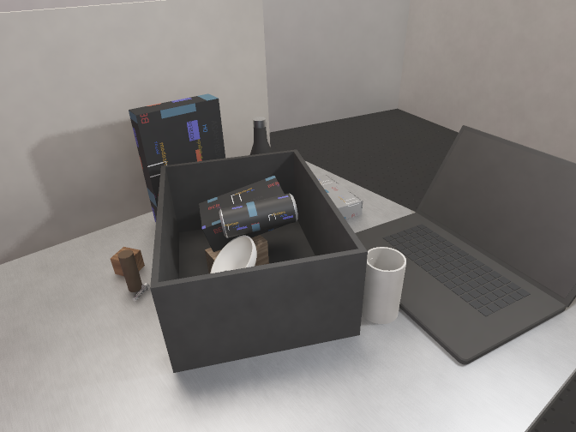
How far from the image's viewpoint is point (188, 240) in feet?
2.94

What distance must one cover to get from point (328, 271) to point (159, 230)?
0.28 metres

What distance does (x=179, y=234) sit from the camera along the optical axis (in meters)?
0.92

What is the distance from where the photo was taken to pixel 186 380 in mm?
588

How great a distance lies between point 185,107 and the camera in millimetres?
845

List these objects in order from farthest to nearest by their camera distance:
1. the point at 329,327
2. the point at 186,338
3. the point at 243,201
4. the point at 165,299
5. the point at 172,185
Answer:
the point at 172,185 > the point at 243,201 > the point at 329,327 > the point at 186,338 > the point at 165,299

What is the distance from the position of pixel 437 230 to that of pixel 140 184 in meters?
0.83

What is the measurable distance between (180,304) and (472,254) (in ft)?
1.93

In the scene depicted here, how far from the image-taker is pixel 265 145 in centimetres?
92.0

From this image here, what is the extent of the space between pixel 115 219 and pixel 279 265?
796 millimetres

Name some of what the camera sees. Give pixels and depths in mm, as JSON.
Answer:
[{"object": "laptop", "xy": [503, 241], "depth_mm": 783}, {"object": "can", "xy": [258, 215], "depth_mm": 683}, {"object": "cylinder", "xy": [130, 270], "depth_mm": 729}, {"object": "mug", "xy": [383, 285], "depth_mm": 630}]

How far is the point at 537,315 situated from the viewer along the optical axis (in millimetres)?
666

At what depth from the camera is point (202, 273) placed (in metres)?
0.80

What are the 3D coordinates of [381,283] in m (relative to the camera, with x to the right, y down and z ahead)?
(0.147, 0.106, 0.629)

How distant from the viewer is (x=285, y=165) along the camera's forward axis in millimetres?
901

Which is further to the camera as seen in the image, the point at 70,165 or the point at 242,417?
the point at 70,165

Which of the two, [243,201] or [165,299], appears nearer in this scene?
[165,299]

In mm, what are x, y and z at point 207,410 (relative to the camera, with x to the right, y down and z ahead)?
(-113, 269, 547)
